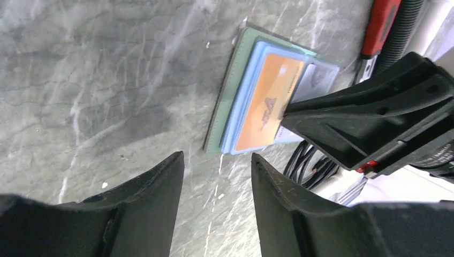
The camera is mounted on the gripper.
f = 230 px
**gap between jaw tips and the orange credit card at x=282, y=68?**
roughly 9.4 cm

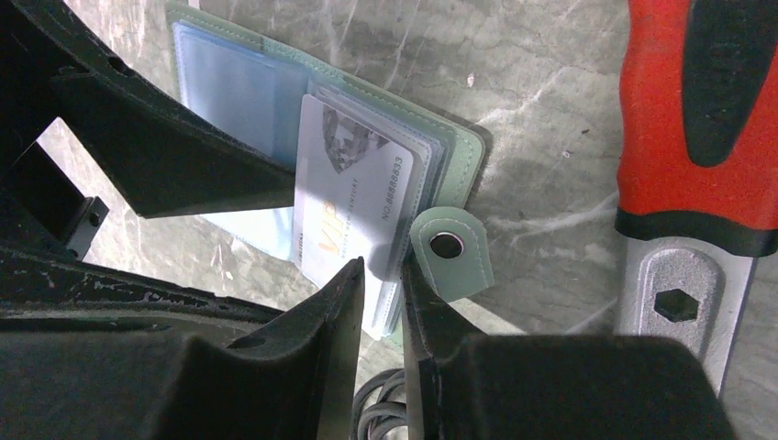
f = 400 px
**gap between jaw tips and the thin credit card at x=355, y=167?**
roughly 3.9 cm

